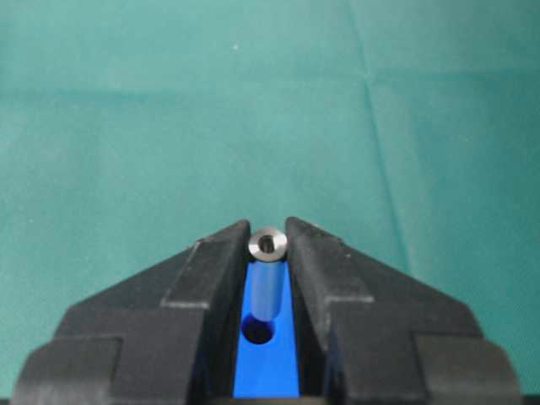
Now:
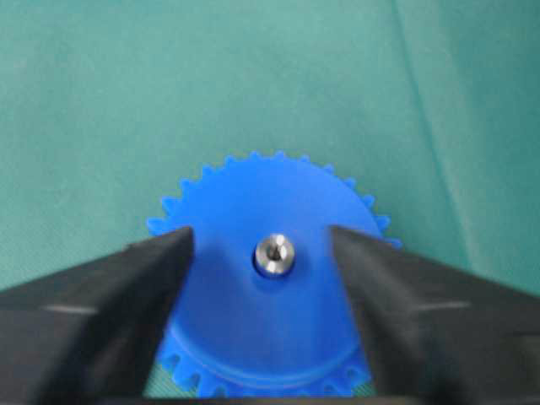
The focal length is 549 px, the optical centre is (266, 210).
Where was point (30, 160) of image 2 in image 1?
[59, 235]
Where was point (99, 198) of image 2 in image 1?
[117, 269]
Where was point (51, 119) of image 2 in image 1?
[77, 198]
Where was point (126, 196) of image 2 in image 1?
[141, 267]
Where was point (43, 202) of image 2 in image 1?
[70, 272]
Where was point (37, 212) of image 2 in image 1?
[64, 280]
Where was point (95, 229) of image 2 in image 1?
hidden
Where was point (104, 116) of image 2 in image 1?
[122, 196]
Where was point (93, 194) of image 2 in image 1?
[112, 265]
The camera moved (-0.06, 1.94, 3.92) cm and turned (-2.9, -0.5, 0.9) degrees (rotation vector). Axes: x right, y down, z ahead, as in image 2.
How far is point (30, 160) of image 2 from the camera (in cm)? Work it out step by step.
Match in image 1: (59, 235)
Lens distortion: small
Corrected for the turn = (59, 235) rotated by (2.9, 0.5, -0.9) degrees = (65, 210)
Shift in y = 210 - 160 = 50 px
Pixels from centre = 210 - 210 = 0 px
Depth = (focal length · move down - pixels from centre · move ahead) / shift = (549 · 1.94 - 0 · 3.92) / 50 = (1065.06 - 0) / 50 = 1065.06 / 50 = 21.3 cm
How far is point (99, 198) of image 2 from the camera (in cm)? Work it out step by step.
Match in image 1: (117, 269)
Lens distortion: small
Corrected for the turn = (117, 269) rotated by (2.9, 0.5, -0.9) degrees = (123, 243)
Shift in y = 243 - 198 = 45 px
Pixels from centre = 243 - 210 = 33 px
Depth = (focal length · move down - pixels from centre · move ahead) / shift = (549 · 1.94 - 33 · 3.92) / 45 = (1065.06 - 129.36) / 45 = 935.7 / 45 = 20.8 cm
